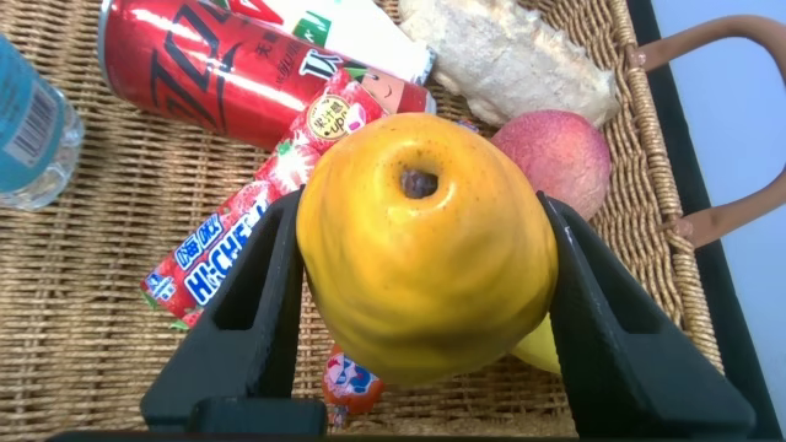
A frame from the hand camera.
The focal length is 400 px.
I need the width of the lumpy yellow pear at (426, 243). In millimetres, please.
roughly 59 mm

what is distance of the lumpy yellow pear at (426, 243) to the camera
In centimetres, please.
roughly 7.3 cm

